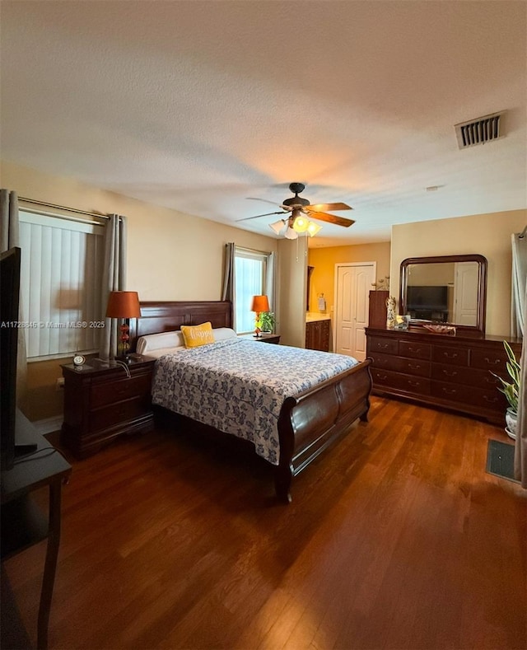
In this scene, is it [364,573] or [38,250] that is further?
[38,250]

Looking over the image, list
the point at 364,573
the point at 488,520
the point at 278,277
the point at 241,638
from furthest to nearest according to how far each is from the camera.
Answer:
the point at 278,277 → the point at 488,520 → the point at 364,573 → the point at 241,638

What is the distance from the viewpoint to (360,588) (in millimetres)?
1444

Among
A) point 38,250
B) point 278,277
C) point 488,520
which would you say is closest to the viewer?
point 488,520

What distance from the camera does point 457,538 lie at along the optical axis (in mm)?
1753

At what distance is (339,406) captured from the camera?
2.67m

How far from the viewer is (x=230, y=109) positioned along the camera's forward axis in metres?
1.81

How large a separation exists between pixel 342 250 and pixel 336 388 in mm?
4502

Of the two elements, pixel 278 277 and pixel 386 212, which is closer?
pixel 386 212

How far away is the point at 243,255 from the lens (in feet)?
16.4

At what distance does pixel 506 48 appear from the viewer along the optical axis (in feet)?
4.40

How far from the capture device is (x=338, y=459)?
2578 mm

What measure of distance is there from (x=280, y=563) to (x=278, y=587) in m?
0.13

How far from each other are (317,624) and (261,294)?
4.58 metres

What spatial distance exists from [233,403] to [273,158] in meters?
2.07

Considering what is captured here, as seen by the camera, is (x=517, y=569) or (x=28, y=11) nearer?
(x=28, y=11)

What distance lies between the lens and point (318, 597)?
4.58ft

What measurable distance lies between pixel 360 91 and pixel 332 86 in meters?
0.17

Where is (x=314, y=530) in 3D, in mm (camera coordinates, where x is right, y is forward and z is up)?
(320, 1805, -1274)

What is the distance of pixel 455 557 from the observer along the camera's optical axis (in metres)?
1.62

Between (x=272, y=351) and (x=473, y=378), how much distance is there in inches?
94.3

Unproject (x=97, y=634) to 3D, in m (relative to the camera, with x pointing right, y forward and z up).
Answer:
(-0.70, 1.22, -1.30)

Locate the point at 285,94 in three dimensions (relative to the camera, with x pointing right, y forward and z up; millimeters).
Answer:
(125, 1666, 1323)
